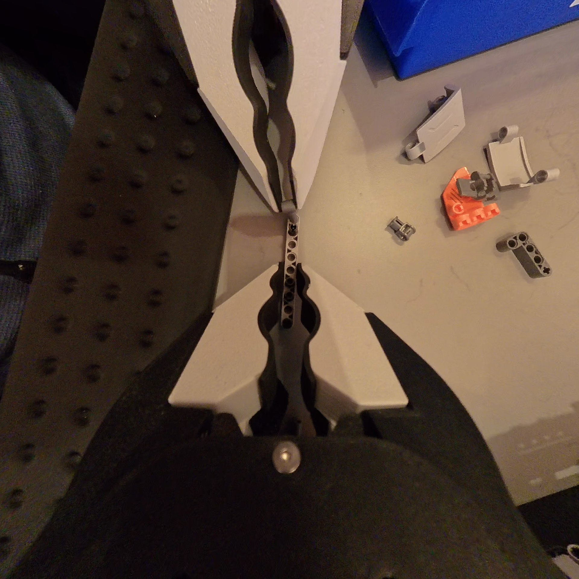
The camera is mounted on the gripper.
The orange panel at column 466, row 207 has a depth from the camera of 154 millimeters.
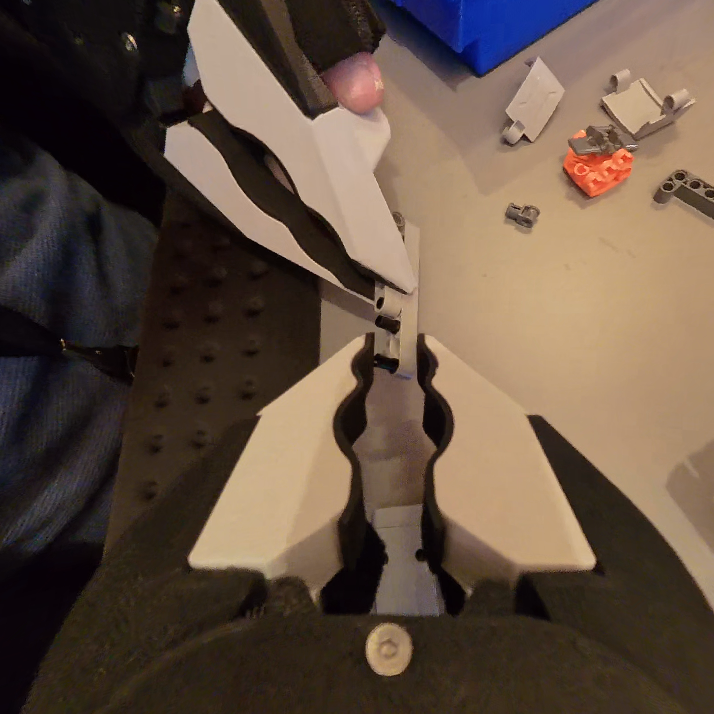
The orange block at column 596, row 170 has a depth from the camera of 200 millimeters.
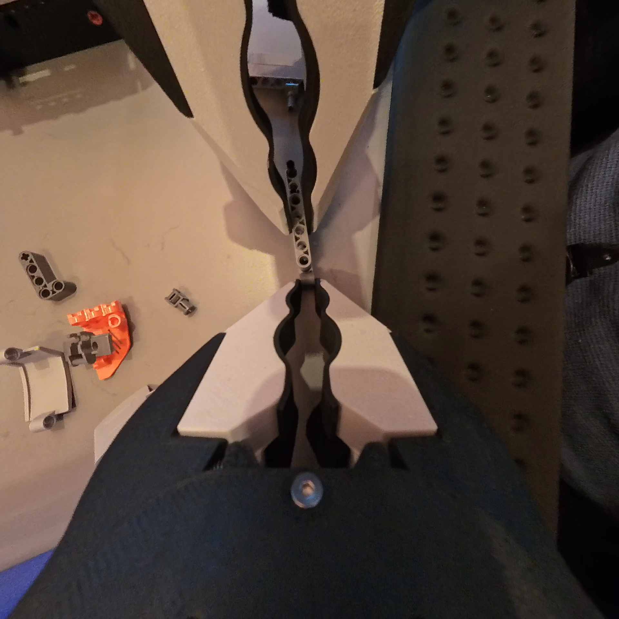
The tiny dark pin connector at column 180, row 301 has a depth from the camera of 147 millimeters.
